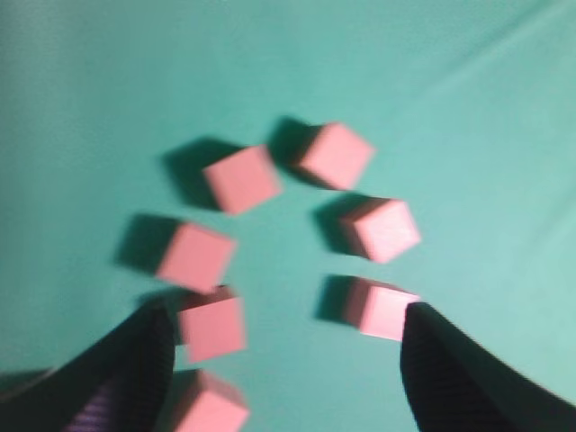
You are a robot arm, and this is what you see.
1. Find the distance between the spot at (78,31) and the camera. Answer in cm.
25.0cm.
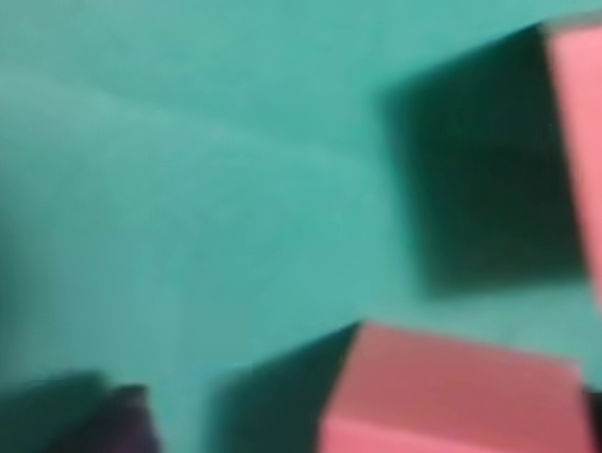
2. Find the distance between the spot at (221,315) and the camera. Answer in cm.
13.7cm.
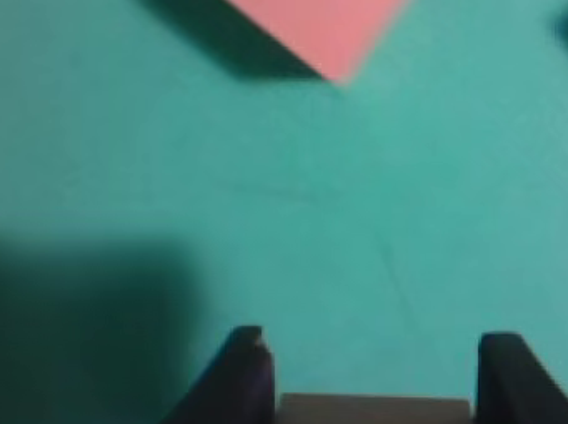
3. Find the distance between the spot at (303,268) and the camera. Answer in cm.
20.0cm.
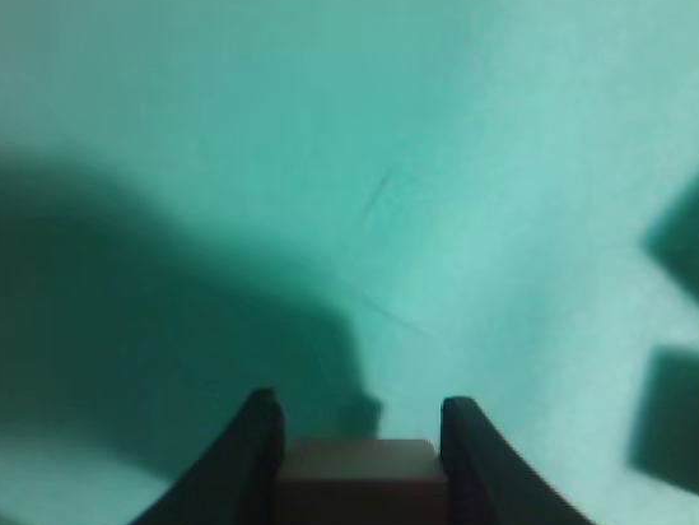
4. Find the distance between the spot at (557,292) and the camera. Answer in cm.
14.4cm.
